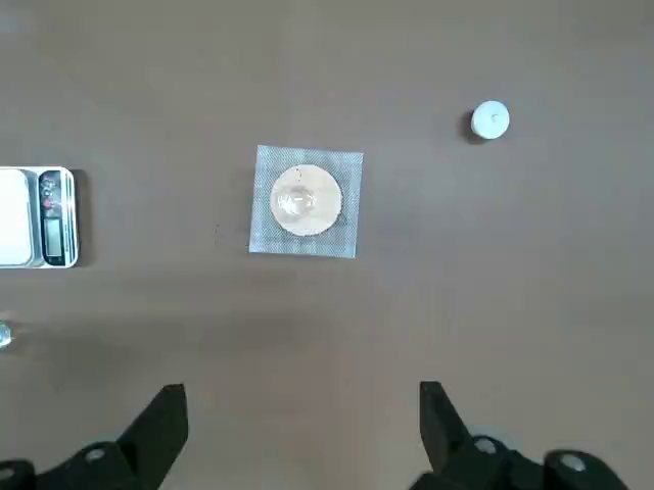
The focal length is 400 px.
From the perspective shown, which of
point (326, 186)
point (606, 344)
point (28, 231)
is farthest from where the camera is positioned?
point (606, 344)

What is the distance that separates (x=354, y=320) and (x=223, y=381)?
0.23m

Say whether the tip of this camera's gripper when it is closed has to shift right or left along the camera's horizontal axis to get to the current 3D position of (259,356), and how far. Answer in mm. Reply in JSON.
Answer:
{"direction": "left", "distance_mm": 98}

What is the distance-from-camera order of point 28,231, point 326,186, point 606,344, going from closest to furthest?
point 326,186, point 28,231, point 606,344

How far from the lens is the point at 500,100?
58.1 centimetres

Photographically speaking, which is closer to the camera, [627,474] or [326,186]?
[326,186]

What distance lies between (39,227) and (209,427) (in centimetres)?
39.3

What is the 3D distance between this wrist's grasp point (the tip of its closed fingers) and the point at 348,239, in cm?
32.5

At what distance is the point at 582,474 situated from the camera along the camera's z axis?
8.6 centimetres

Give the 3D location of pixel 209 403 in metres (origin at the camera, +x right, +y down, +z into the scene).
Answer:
(-0.185, 0.246, 0.615)

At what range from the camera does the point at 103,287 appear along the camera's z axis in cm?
60.2

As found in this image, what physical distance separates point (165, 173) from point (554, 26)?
612mm

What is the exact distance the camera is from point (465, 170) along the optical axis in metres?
0.59

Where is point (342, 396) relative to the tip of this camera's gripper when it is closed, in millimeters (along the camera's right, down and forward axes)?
(31, 179, 458)

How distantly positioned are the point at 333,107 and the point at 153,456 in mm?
540

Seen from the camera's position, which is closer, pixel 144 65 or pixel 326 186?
pixel 326 186

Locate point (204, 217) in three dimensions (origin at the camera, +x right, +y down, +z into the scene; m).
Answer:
(-0.186, -0.043, 0.594)

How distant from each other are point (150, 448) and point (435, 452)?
0.288ft

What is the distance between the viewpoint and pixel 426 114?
1.911 feet

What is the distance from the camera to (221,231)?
0.60 metres

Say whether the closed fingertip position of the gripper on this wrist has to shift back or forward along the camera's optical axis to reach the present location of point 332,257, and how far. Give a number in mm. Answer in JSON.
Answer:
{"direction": "forward", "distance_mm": 443}

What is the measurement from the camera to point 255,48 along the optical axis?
577 mm

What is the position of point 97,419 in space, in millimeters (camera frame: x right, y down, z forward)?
(-363, 272, 617)

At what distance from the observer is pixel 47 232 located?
57.3 cm

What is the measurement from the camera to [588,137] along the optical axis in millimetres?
584
